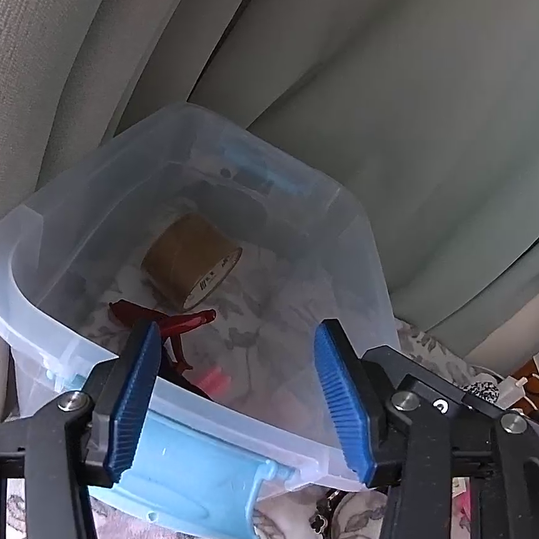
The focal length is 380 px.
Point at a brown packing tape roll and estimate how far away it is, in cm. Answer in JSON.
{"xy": [192, 255], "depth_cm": 32.6}
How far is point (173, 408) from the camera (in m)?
0.117
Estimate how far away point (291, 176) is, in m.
0.368
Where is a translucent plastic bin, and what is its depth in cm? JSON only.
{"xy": [272, 399], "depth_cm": 33.0}
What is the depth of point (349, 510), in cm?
26.1
